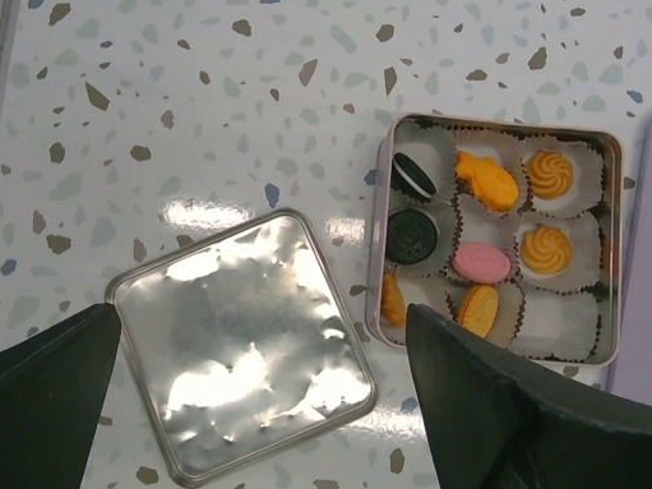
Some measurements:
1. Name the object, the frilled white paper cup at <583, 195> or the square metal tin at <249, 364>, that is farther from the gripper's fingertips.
frilled white paper cup
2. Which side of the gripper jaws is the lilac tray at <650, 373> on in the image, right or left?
right
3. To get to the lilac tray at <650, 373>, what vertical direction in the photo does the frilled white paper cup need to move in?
down
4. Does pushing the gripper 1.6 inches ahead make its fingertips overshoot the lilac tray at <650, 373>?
No.
